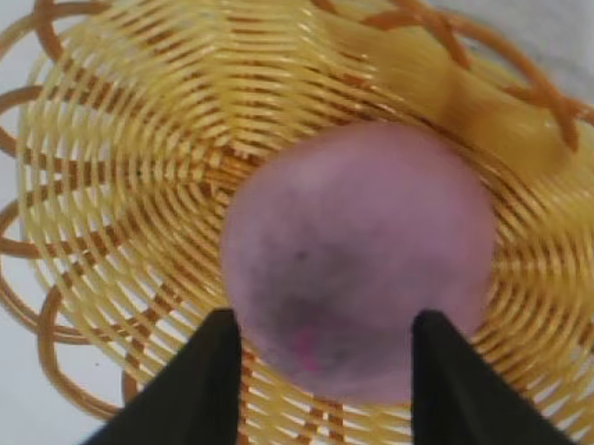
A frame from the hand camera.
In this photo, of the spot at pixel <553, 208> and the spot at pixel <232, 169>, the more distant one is the spot at pixel <232, 169>.
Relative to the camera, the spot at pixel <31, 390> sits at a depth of 240mm.
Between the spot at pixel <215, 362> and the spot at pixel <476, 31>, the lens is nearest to the spot at pixel <215, 362>.
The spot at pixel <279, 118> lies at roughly 170mm from the camera.
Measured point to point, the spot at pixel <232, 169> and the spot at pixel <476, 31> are 69mm apart.
